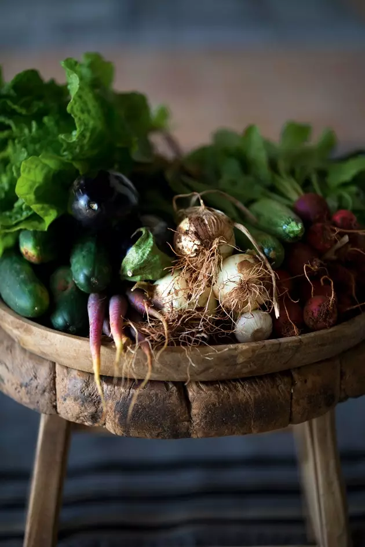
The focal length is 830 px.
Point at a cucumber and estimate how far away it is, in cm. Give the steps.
Pixel: (68, 304)
Endpoints: (59, 267), (75, 334)
Span in pixels = √((75 − 59)² + (334 − 267)²) = 69 px
Physical span ≈ 7.6 cm
Distance from the camera = focal length × physical span ÷ span in pixels = 830 × 7.6 ÷ 69 = 91.4 cm
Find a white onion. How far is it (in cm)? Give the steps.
Pixel: (180, 294)
Endpoints: (153, 288), (216, 303)
Span in pixels = √((216 − 153)² + (303 − 288)²) = 65 px
Physical span ≈ 7.1 cm
Distance from the camera = focal length × physical span ÷ span in pixels = 830 × 7.1 ÷ 65 = 90.7 cm
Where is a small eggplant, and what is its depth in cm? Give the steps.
Pixel: (102, 199)
Endpoints: (70, 205), (137, 193)
Span in pixels = √((137 − 70)² + (205 − 193)²) = 68 px
Physical span ≈ 7.8 cm
Distance from the camera = focal length × physical span ÷ span in pixels = 830 × 7.8 ÷ 68 = 95.2 cm
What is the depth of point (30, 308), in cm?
91.4
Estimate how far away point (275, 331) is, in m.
0.903
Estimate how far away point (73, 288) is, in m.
0.931
